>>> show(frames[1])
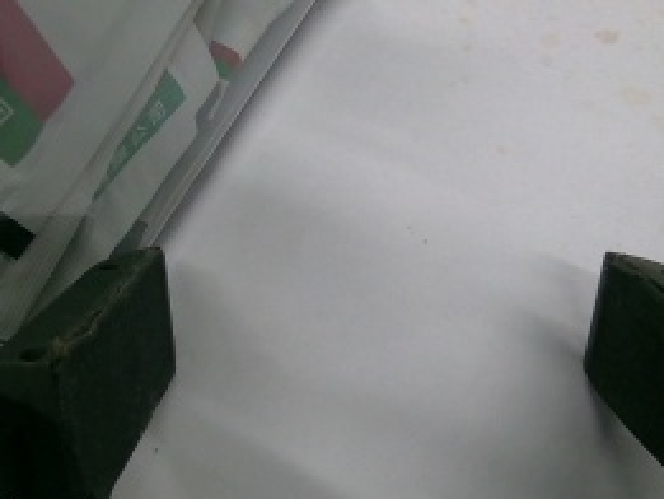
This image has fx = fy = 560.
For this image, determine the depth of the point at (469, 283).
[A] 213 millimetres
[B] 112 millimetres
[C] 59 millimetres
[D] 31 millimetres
B
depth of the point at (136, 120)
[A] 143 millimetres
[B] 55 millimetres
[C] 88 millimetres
C
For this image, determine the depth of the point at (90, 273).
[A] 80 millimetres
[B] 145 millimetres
A
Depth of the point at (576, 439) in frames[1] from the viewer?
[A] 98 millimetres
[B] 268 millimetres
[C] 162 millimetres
A
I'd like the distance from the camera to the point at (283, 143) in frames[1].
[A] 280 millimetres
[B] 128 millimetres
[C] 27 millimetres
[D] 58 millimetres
B
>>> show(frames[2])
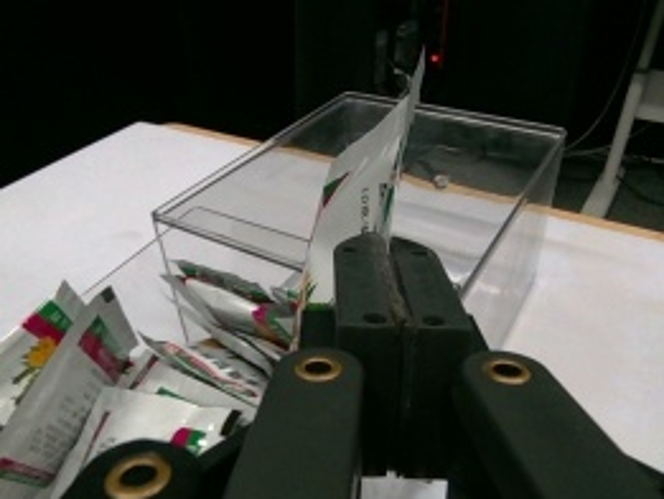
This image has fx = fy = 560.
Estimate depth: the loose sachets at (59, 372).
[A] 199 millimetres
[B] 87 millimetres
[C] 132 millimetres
A
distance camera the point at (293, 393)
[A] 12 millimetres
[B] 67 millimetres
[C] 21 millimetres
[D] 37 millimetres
B
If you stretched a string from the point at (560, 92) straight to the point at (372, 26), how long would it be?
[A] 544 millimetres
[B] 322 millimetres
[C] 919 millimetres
A
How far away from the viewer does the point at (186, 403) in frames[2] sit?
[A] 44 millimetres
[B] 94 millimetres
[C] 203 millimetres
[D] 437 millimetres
C
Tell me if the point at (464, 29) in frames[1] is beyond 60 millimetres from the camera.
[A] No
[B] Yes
B
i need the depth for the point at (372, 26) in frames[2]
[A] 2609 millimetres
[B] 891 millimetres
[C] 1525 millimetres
C
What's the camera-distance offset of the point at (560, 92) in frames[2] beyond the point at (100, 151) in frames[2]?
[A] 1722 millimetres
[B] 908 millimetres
B
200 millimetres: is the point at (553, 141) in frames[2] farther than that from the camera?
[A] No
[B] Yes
B
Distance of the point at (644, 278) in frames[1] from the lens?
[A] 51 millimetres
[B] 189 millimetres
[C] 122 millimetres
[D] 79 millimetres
D
